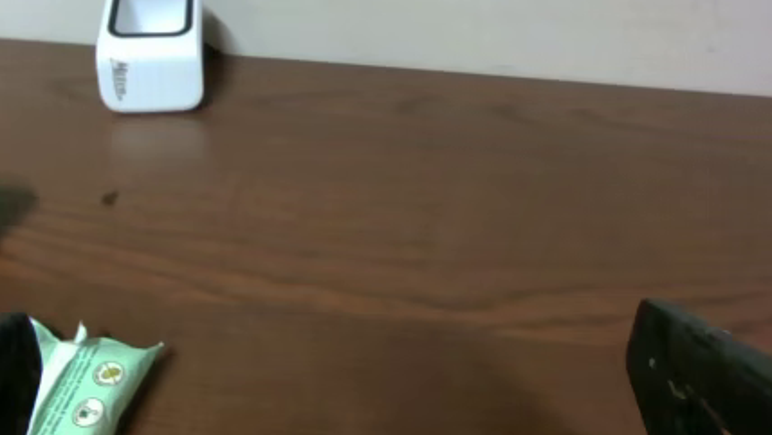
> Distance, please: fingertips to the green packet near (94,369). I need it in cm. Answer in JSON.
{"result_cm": 19.9}
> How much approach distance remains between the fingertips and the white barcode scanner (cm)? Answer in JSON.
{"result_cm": 40.5}
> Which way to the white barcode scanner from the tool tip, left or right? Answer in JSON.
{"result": "left"}
